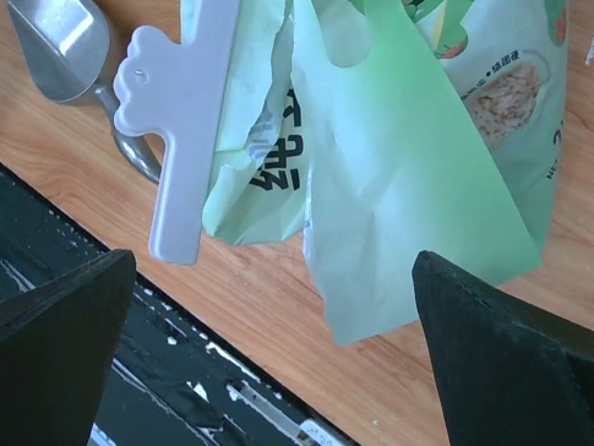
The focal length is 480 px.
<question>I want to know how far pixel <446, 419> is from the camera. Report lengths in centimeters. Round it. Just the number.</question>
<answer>12</answer>
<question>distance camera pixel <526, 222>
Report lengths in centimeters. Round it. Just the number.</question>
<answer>26</answer>
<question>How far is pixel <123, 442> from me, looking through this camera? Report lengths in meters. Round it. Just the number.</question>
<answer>0.38</answer>
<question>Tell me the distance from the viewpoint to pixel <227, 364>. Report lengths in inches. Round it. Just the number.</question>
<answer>14</answer>
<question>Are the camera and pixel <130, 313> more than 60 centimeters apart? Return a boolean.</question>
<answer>False</answer>
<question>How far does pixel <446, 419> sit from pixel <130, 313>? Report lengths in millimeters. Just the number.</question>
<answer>311</answer>
